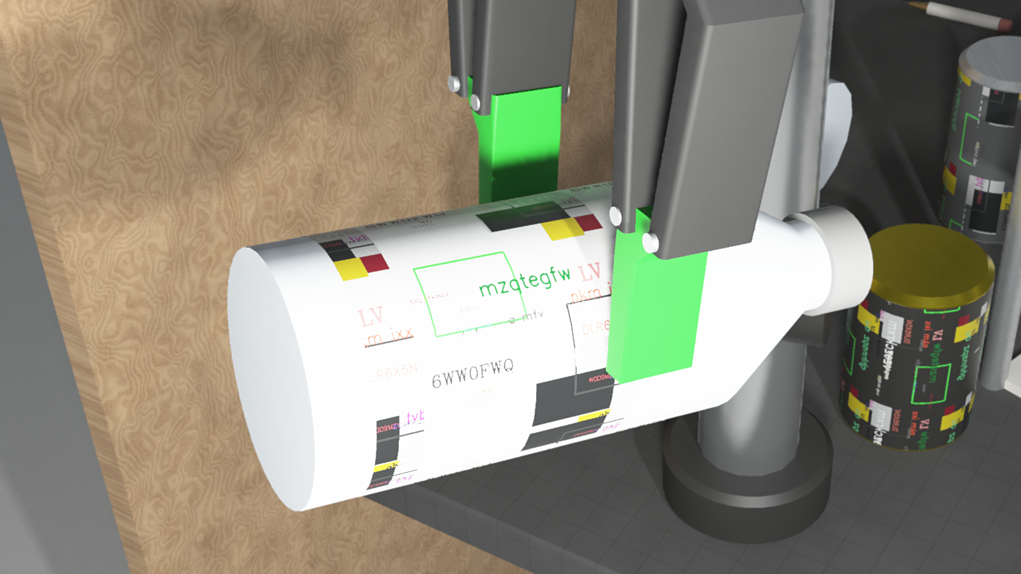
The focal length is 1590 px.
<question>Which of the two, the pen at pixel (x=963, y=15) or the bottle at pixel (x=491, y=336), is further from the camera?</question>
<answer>the pen</answer>
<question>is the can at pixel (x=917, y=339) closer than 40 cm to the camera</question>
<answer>no</answer>
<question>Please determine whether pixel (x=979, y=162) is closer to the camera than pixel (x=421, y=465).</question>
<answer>no</answer>
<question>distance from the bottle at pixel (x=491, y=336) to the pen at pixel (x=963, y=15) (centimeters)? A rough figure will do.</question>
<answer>99 cm</answer>
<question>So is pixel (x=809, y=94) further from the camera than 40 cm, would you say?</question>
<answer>yes</answer>
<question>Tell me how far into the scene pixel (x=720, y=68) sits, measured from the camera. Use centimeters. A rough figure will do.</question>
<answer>33 cm</answer>
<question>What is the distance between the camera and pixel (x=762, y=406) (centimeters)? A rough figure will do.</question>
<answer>80 cm</answer>
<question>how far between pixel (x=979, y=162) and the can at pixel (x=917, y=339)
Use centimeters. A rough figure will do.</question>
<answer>21 cm</answer>
